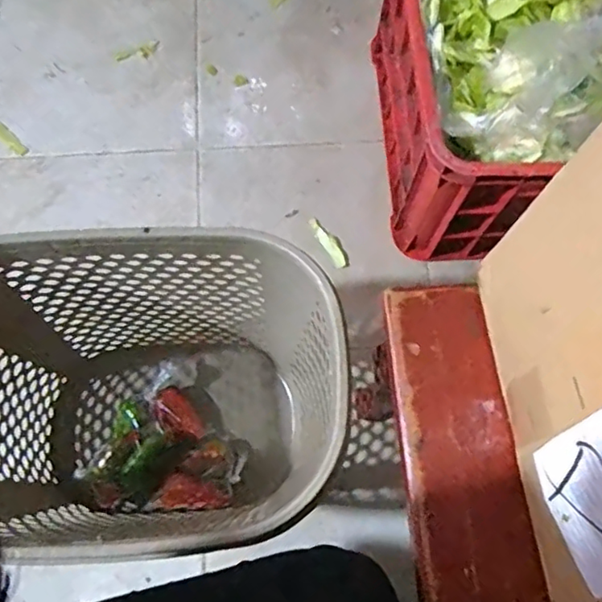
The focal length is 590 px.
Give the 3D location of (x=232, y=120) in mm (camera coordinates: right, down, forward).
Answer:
(-128, -341, 1115)

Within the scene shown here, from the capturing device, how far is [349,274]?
1016 mm

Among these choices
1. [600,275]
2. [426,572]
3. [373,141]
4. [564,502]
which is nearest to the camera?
[600,275]

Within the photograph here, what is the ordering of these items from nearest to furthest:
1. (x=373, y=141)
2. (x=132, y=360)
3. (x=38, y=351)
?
1. (x=38, y=351)
2. (x=132, y=360)
3. (x=373, y=141)

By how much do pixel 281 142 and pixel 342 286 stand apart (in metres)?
0.306

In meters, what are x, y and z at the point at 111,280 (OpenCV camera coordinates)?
(-0.228, -0.025, 0.710)

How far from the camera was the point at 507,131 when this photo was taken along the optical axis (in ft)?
2.522

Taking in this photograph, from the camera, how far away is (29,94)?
110.0 cm

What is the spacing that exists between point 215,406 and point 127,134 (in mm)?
536

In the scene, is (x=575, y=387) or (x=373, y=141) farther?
(x=373, y=141)

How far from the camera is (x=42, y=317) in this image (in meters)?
0.765

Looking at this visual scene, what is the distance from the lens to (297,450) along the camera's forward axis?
89.1 centimetres

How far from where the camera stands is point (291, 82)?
116.0cm

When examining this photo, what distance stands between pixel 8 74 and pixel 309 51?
0.571m

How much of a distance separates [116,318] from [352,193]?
1.548 feet

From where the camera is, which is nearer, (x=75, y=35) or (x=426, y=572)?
(x=426, y=572)

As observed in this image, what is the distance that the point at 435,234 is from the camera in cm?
96.6

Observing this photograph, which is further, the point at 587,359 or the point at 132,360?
the point at 132,360

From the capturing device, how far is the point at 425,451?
20.99 inches

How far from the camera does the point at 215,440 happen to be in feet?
2.967

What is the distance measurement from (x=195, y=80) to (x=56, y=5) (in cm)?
31.6

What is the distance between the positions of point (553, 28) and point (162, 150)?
678 millimetres

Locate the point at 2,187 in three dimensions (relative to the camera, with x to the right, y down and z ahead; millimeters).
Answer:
(-536, -203, 1063)
